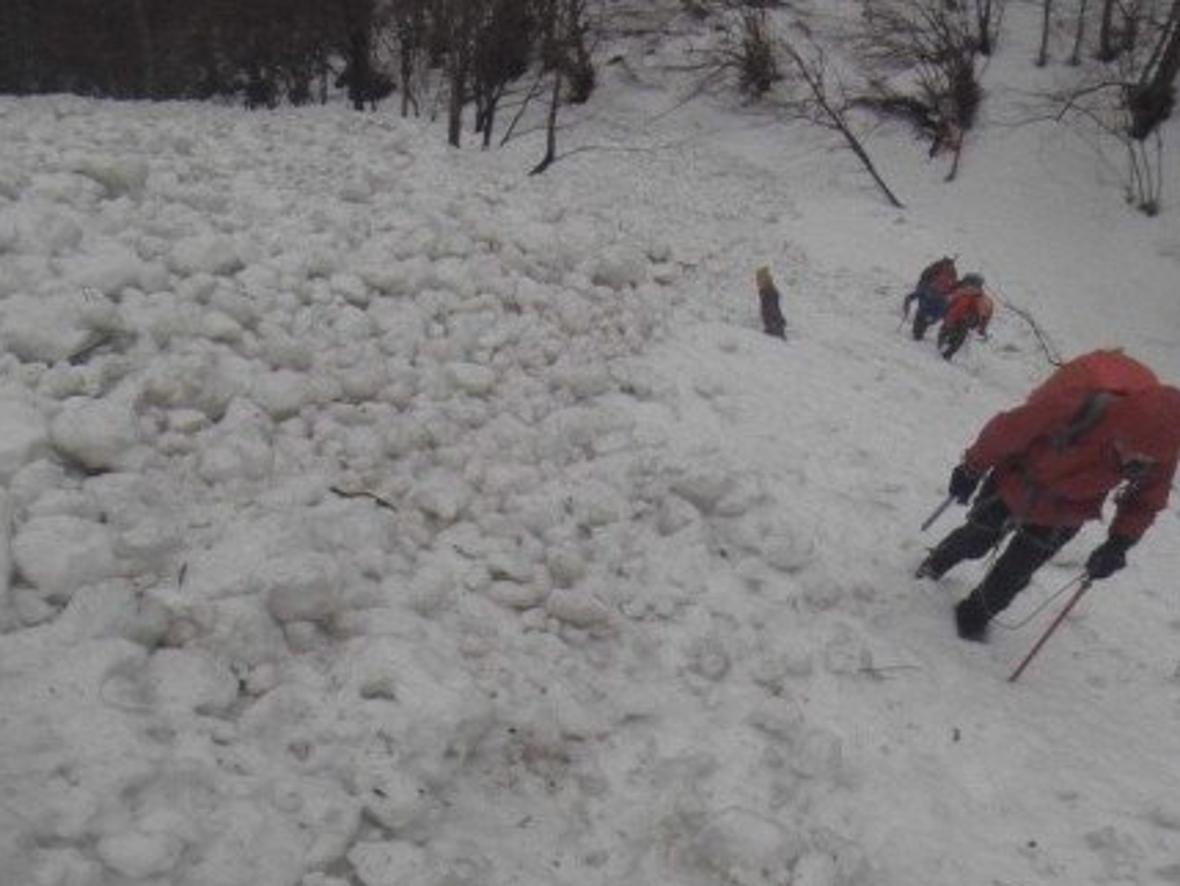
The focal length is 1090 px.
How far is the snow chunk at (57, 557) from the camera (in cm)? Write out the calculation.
Edge pixels: (12, 557), (116, 557)
Actual span ≈ 30.7 cm
Span in pixels = 116 − 12 = 104 px
Distance = focal length × actual span / span in pixels = 1090 × 30.7 / 104 = 321.8 cm
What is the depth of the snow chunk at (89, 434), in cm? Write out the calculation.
Edge pixels: (48, 434), (141, 434)
Actual span ≈ 31.9 cm
Span in pixels = 141 − 48 = 93 px
Distance = focal length × actual span / span in pixels = 1090 × 31.9 / 93 = 373.9 cm
